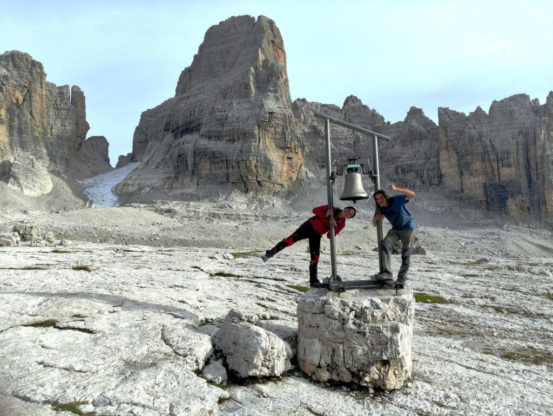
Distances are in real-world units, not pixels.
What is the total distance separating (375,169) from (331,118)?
5.09 ft

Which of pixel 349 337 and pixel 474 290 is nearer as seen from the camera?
pixel 349 337

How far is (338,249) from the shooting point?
47406mm

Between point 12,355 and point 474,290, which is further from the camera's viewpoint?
point 474,290

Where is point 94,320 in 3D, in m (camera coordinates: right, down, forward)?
(-3.85, 2.37, 8.59)

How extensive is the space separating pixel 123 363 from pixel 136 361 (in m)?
0.22

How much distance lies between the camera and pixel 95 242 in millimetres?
36250

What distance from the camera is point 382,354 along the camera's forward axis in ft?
24.4

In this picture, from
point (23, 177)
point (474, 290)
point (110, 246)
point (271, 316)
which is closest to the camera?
point (271, 316)

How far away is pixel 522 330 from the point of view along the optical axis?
40.9ft

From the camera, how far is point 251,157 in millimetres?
79938

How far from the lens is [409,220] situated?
9.34 metres

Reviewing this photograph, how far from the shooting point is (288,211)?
7750cm

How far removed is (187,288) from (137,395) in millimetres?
7626

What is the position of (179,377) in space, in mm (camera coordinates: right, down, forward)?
(-1588, 2777, 6664)

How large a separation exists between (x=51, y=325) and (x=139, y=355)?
2.48 m

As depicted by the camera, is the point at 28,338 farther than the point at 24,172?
No

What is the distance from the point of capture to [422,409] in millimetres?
6688

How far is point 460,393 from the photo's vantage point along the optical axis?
7.26m

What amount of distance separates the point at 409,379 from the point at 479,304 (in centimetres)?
986

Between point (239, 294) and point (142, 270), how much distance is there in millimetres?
4809

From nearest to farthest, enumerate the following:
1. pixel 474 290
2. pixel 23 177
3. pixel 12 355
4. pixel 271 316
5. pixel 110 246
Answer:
pixel 12 355
pixel 271 316
pixel 474 290
pixel 110 246
pixel 23 177

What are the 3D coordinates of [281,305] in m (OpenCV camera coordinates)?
(0.16, 3.02, 12.58)
